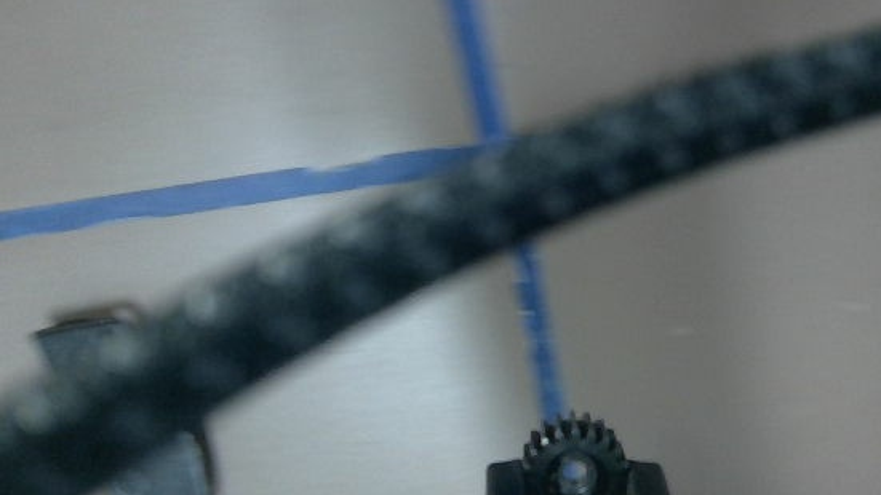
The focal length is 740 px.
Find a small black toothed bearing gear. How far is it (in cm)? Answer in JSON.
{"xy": [573, 462], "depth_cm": 15.0}
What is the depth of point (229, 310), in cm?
12.2
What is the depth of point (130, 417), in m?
0.118
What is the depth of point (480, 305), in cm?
26.3
